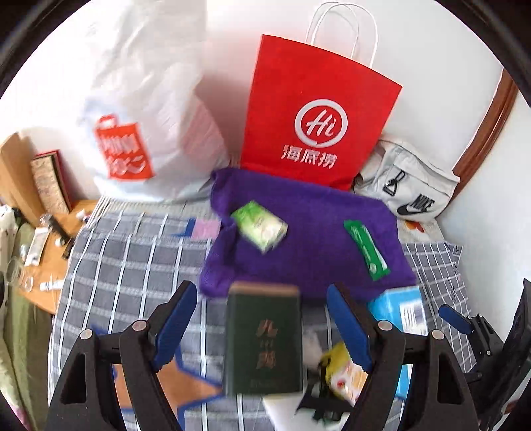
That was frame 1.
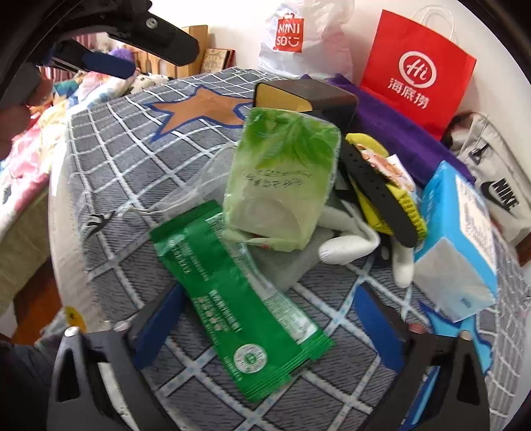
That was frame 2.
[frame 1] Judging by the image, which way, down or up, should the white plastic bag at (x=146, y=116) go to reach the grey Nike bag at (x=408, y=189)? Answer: Down
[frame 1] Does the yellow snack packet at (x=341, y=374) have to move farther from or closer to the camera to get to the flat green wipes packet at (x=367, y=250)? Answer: Farther
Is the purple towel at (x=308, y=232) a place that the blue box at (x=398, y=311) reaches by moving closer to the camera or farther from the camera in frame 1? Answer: Farther
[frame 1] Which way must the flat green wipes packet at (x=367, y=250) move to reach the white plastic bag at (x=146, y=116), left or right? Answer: Left
